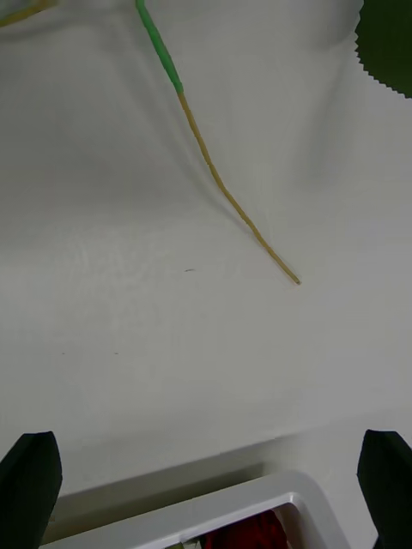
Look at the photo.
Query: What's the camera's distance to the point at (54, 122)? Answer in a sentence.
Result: The distance from the camera to the point at (54, 122) is 0.147 meters.
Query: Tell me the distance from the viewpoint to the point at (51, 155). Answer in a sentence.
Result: The camera is separated from the point at (51, 155) by 0.151 meters.
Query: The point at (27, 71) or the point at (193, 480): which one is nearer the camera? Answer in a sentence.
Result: In the comparison between the point at (27, 71) and the point at (193, 480), the closer to the camera is the point at (27, 71).
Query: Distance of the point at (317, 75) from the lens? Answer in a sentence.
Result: The photo places the point at (317, 75) at a depth of 0.175 meters.
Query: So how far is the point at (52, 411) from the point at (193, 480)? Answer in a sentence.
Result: The actual distance between the point at (52, 411) and the point at (193, 480) is close to 0.136 meters.
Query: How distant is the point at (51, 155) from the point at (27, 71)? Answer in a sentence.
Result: The estimated distance from the point at (51, 155) to the point at (27, 71) is 0.033 meters.
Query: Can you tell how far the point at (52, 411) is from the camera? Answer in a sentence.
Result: In this image, the depth of the point at (52, 411) is roughly 0.204 meters.
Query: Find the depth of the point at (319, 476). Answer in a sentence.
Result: Judging by eye, the point at (319, 476) is 0.329 meters from the camera.
